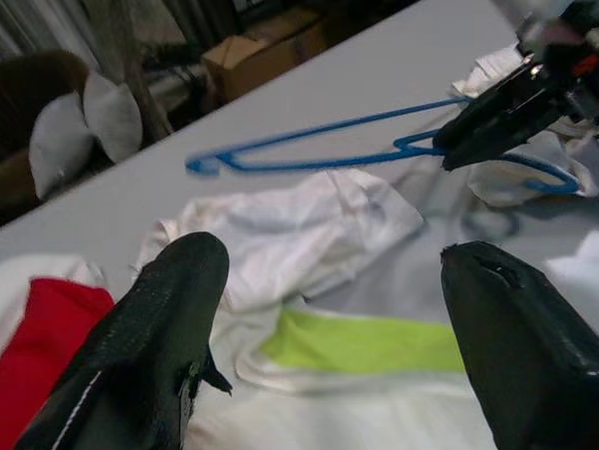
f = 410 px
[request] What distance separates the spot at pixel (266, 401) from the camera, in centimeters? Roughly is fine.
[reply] Depth: 24 centimeters.
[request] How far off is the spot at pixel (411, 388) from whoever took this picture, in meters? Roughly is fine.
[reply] Approximately 0.22 meters.
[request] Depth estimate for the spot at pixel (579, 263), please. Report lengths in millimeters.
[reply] About 263 millimeters.
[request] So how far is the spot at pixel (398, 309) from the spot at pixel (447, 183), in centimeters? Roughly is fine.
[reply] About 14 centimeters.
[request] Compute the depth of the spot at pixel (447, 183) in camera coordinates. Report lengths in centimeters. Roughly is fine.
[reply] Somewhere near 36 centimeters.
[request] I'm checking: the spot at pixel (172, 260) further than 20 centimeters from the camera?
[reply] no
